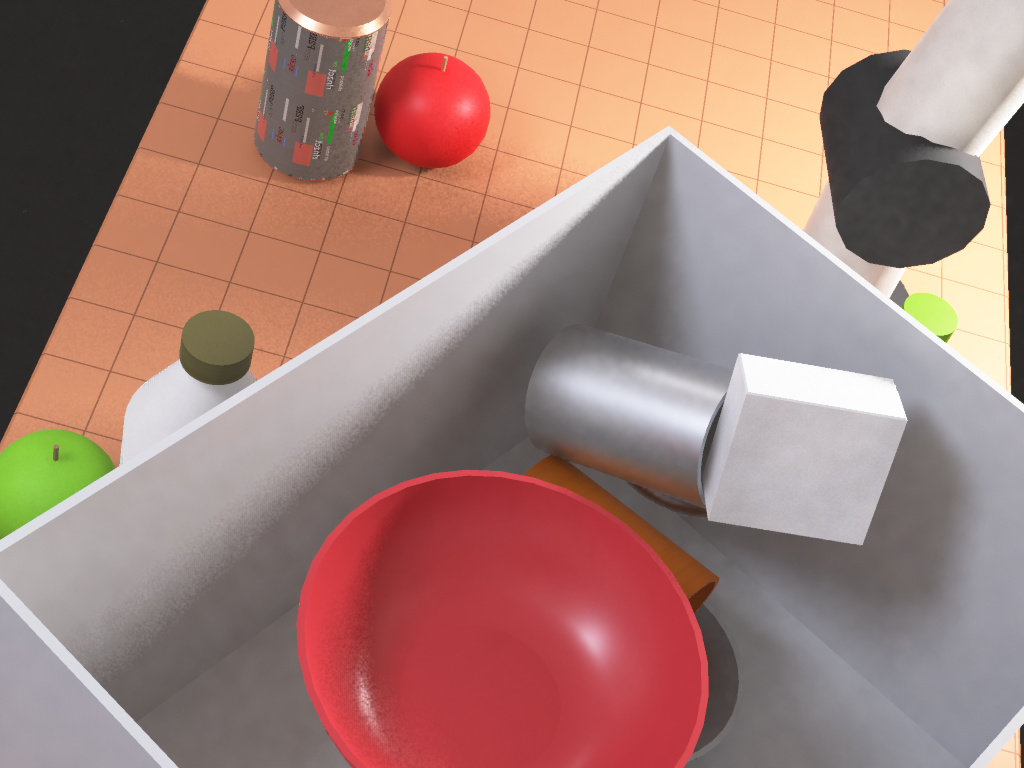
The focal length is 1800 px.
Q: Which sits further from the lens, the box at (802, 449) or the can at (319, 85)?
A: The can.
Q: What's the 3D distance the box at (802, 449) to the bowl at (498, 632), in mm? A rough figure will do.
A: About 155 millimeters.
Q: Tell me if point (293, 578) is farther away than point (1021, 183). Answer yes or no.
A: No.
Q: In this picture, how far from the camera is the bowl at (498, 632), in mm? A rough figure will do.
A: About 764 millimeters.
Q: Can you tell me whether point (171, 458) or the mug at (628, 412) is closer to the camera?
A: Point (171, 458).
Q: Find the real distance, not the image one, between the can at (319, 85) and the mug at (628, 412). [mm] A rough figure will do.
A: About 322 millimeters.
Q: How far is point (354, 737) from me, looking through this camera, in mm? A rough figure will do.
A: About 700 millimeters.
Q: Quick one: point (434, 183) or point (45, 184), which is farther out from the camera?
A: Point (45, 184).
